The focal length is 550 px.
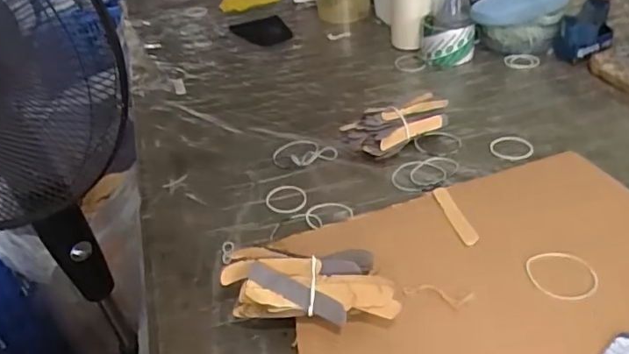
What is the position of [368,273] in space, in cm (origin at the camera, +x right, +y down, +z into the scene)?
(4.5, 7.9, 45.7)

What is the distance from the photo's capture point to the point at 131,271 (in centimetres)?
89.7

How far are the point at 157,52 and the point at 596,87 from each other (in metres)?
0.73

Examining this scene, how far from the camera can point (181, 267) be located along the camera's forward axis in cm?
54.8

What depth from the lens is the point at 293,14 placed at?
1088 millimetres

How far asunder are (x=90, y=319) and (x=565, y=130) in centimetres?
86.4

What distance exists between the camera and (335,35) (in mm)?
959

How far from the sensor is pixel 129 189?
2.727 ft

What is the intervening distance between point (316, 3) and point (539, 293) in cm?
74.6

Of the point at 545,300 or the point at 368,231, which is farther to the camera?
the point at 368,231

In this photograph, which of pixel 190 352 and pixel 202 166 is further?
pixel 202 166

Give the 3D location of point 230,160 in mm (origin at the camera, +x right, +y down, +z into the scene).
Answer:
(-106, -21, 693)

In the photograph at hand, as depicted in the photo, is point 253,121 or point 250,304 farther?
point 253,121

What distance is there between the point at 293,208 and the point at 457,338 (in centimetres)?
22.5

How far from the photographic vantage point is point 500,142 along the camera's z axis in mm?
662

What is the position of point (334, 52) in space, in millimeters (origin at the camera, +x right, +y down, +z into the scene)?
(35, -216, 939)

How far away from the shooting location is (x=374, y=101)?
0.78 metres

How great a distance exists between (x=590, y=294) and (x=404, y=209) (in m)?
0.19

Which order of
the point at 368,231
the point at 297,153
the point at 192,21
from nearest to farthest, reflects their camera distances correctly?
the point at 368,231, the point at 297,153, the point at 192,21

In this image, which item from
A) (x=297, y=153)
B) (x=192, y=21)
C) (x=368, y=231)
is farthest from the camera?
(x=192, y=21)

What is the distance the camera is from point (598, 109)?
698mm

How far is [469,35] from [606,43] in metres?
0.20

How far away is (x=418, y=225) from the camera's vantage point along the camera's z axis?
21.70 inches
